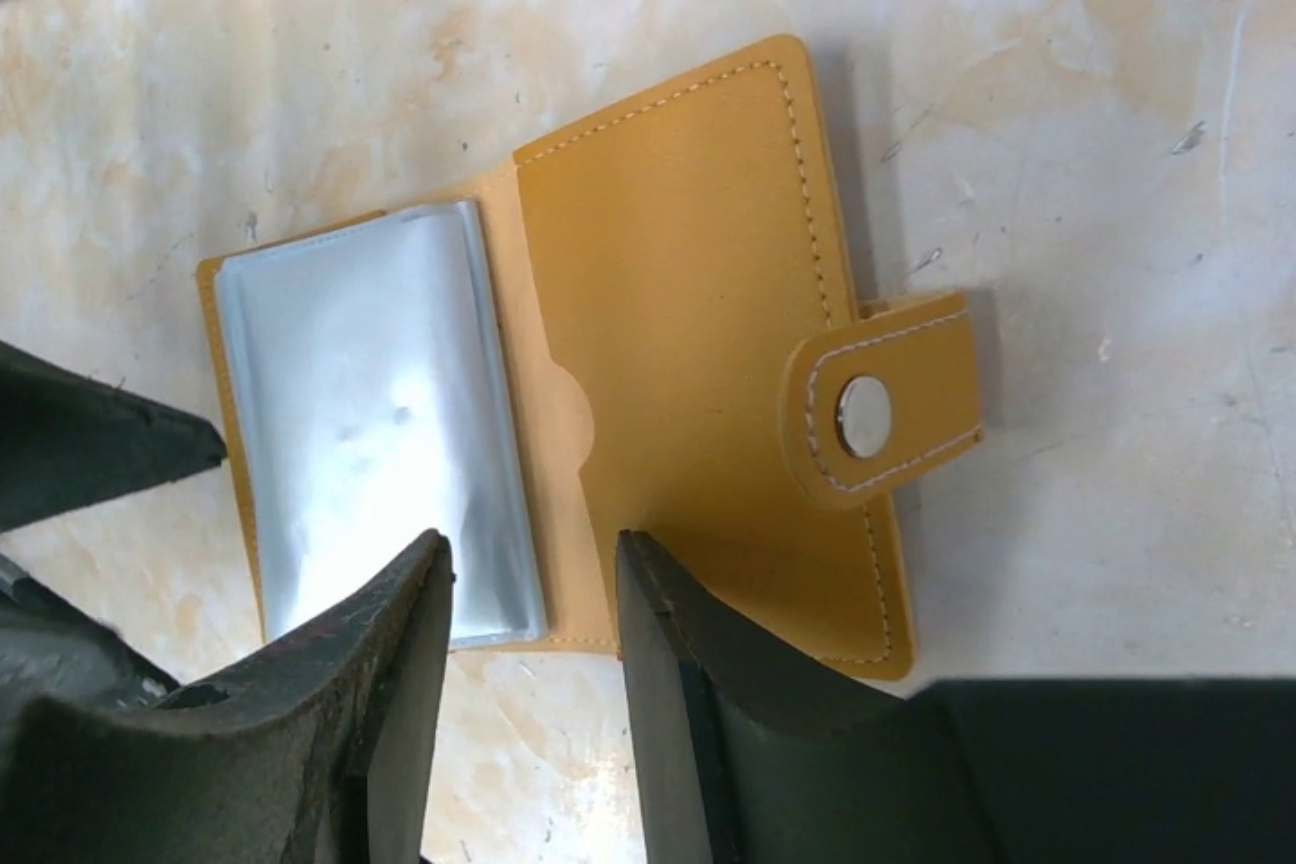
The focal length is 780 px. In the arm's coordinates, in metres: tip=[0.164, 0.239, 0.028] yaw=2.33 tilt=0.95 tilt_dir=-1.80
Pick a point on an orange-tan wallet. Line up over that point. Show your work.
Orange-tan wallet: pixel (688, 332)
Spot straight below the gripper: (584, 529)
Gap right in the picture ≈ 0.027 m
Gap up in the picture ≈ 0.040 m
Picture right, in the arm's axes = (cos(yaw), sin(yaw)) = (cos(2.33), sin(2.33)) = (-0.688, 0.725)
Picture up, in the arm's axes = (-sin(yaw), cos(yaw)) = (-0.725, -0.688)
Move = gap right * picture right + gap up * picture up = 0.027 * (-0.688, 0.725) + 0.040 * (-0.725, -0.688) = (-0.048, -0.008) m
New position = tip + move = (0.164, 0.239) + (-0.048, -0.008) = (0.116, 0.231) m
Distance to move = sqrt((-0.048)^2 + (-0.008)^2) = 0.049 m
Lined up already (within 0.02 m)? 0.049 >= 0.02, so no
